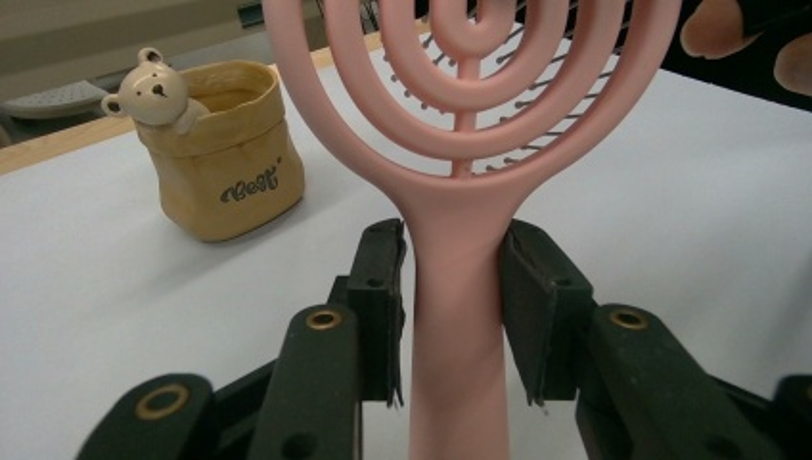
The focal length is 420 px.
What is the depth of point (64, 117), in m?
1.560
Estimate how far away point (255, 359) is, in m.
0.190
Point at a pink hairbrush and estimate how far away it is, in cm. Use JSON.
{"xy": [458, 206], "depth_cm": 8.0}
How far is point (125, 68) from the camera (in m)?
1.203
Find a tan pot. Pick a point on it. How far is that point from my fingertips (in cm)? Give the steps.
Where the fingertips would meet: at (444, 253), depth ≈ 11.2 cm
Tan pot: at (228, 169), depth ≈ 21.6 cm
Ahead = object depth - fingertip depth = 21.6 - 11.2 = 10.4 cm
Right of the fingertips ≈ -10.2 cm
Down from the fingertips ≈ -3.8 cm
Straight-line distance = sqrt(ahead^2 + right^2 + down^2) = sqrt(10.4^2 + (-10.2)^2 + (-3.8)^2) = 15.1 cm
